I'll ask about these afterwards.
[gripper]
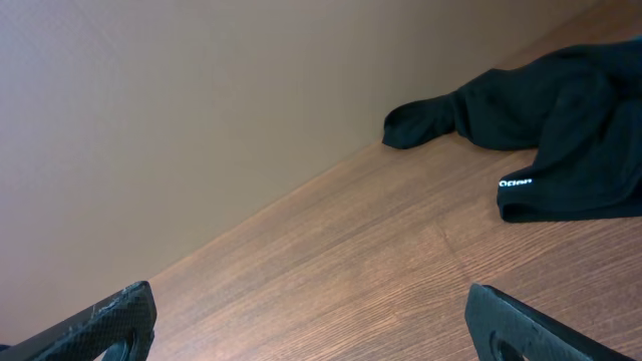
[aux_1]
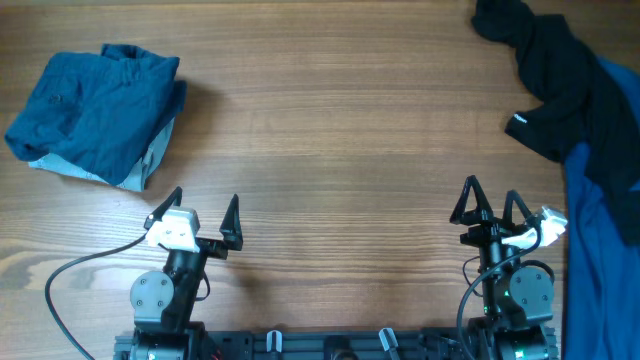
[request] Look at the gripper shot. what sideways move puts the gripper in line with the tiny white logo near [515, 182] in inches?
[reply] Right 7.5 inches.
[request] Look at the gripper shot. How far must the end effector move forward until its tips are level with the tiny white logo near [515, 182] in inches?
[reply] 8.5 inches.
